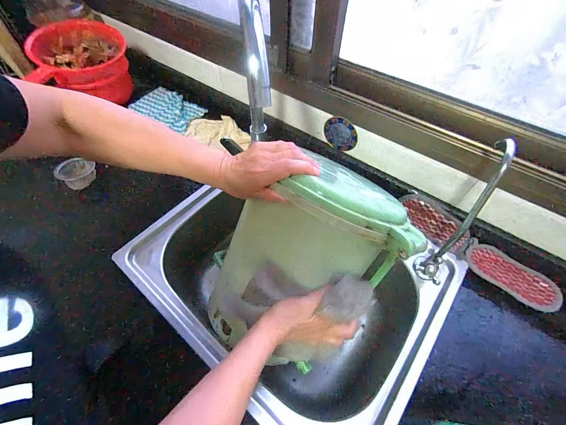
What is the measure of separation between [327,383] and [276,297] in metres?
0.283

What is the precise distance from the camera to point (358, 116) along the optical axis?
0.494 m

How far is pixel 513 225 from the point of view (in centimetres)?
43.1

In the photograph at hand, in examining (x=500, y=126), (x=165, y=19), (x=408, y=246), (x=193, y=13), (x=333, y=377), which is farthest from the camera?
(x=165, y=19)

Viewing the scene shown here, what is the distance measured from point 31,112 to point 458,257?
0.611 metres

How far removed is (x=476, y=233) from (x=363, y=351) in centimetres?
31.2

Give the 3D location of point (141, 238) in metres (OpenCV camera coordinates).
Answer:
(-0.263, 0.049, 0.488)

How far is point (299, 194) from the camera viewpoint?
314 millimetres

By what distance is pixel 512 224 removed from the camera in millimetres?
430

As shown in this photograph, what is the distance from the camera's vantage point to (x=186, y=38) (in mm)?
663

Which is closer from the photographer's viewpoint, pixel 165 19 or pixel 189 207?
pixel 189 207

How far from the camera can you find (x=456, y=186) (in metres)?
0.451

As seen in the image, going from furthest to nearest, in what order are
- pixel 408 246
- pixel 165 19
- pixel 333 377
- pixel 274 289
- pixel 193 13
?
pixel 165 19 → pixel 193 13 → pixel 333 377 → pixel 274 289 → pixel 408 246

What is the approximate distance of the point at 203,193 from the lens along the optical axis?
555 millimetres

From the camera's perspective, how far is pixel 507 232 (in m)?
0.442

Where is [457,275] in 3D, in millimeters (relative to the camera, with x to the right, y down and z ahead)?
(294, 105, 443)

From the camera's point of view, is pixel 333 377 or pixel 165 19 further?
pixel 165 19

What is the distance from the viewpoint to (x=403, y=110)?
467 mm

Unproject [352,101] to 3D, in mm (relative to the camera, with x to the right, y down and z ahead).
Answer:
(133, -211, 499)

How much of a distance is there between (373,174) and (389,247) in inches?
9.54

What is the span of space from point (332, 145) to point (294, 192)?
11.58 inches

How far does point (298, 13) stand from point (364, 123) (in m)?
0.224

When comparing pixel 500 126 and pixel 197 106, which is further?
pixel 197 106
